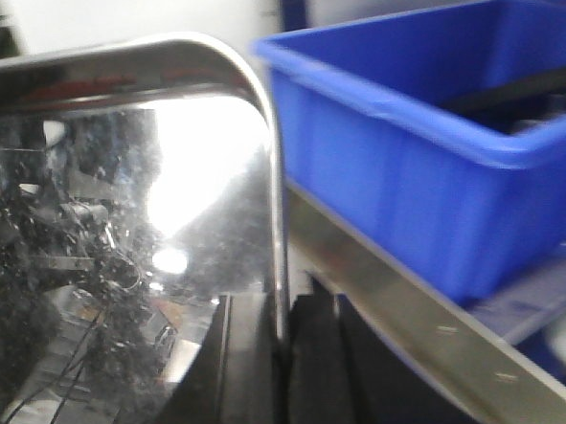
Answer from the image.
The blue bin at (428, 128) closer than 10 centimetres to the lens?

no

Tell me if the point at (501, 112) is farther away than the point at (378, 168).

yes

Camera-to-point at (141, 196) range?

16.1 centimetres

